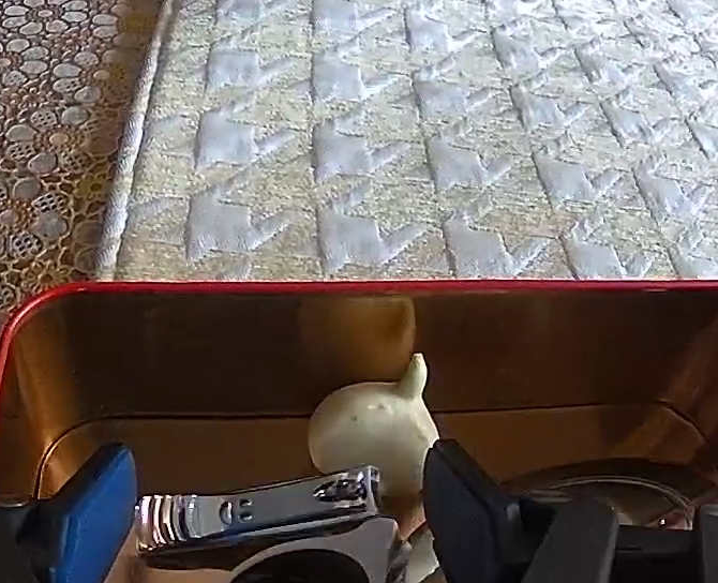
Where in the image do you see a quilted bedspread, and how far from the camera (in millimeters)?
(505,113), 331 millimeters

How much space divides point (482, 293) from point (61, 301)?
89 millimetres

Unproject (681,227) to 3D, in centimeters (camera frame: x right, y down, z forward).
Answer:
(12.6, -2.4, 29.6)

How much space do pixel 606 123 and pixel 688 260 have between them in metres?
0.08

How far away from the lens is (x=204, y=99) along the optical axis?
30.7 centimetres

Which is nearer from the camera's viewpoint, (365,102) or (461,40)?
(365,102)

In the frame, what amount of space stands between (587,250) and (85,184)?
0.598ft

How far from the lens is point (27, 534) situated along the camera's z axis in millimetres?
96

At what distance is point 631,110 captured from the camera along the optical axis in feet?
1.14

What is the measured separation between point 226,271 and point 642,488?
0.461 feet

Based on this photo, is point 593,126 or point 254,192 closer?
point 254,192

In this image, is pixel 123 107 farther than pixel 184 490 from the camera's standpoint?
Yes

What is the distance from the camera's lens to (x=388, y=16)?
35.9 cm

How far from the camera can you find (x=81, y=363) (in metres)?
0.17

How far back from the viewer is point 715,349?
0.19 meters

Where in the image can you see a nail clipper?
(258, 504)

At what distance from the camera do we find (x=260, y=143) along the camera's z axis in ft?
0.97

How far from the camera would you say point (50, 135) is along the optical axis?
11.57 inches

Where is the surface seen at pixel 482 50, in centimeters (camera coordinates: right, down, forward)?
(5.9, -11.1, 35.9)
